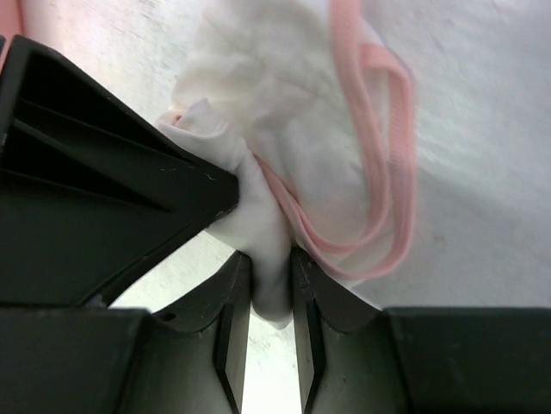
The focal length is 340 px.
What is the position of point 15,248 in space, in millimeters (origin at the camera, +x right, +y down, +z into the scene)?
(-53, 9, 69)

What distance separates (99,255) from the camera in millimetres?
79

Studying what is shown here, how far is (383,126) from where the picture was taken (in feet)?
0.359

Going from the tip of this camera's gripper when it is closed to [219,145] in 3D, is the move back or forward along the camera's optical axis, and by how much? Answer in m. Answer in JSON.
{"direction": "back", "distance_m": 0.026}

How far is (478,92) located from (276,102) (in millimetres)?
64

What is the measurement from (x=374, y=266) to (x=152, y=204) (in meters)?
0.083

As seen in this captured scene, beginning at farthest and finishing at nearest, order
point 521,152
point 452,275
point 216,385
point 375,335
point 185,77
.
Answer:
1. point 185,77
2. point 452,275
3. point 521,152
4. point 216,385
5. point 375,335

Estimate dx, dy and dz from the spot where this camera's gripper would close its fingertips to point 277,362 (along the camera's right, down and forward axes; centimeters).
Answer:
(0.5, 7.1, 4.5)

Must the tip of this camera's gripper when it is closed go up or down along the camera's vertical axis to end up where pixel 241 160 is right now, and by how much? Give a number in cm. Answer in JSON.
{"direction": "up", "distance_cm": 3.6}

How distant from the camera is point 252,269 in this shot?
5.20 inches

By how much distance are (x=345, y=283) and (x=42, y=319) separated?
0.116 metres

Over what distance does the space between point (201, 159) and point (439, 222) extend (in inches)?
3.31

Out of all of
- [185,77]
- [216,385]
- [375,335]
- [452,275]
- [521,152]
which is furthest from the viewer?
[185,77]

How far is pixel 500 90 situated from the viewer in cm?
8.9

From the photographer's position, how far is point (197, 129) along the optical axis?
124mm

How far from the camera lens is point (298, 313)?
10.1 centimetres

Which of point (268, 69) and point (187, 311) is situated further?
point (268, 69)

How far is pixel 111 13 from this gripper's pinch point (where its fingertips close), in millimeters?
143

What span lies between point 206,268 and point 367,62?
0.474 feet

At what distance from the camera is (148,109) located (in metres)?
0.180

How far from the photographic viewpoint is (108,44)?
0.181 m

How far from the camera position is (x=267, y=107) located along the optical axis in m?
0.126

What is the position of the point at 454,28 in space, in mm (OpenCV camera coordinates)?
(48, -48, 90)

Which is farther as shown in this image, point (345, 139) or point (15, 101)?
point (345, 139)

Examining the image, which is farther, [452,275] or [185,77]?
[185,77]

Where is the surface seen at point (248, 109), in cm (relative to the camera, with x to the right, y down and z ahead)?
(-1.0, -3.6, 12.9)

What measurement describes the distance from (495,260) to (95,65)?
0.218m
